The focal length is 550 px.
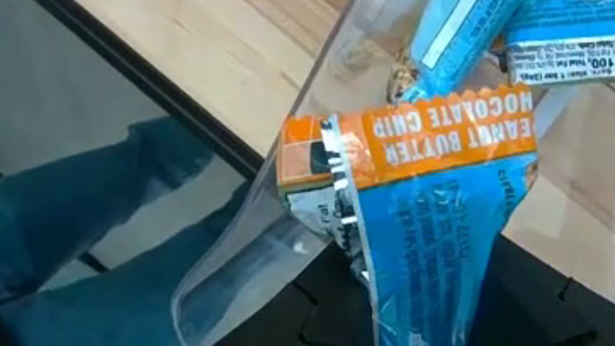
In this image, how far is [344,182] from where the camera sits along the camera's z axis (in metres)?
0.08

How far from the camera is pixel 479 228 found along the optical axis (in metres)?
0.08

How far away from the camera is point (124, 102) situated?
1.61 metres

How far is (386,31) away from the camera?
0.773ft

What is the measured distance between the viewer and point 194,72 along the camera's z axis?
306mm

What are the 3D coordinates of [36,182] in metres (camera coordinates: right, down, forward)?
(-0.379, 0.012, 0.830)

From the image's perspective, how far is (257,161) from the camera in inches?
12.29

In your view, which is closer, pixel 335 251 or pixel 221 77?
pixel 335 251

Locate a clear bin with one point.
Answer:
(340, 65)

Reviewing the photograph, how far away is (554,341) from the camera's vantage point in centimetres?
5.9

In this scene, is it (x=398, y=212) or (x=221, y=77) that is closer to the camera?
(x=398, y=212)

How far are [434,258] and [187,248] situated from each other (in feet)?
2.71

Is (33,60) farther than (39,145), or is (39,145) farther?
(39,145)

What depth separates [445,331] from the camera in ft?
0.27

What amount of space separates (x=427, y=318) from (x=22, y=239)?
78.0 centimetres

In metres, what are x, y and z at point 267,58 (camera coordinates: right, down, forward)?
(-0.019, -0.057, 0.276)

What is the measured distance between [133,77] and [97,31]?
0.106 ft

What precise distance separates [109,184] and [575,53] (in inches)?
32.22
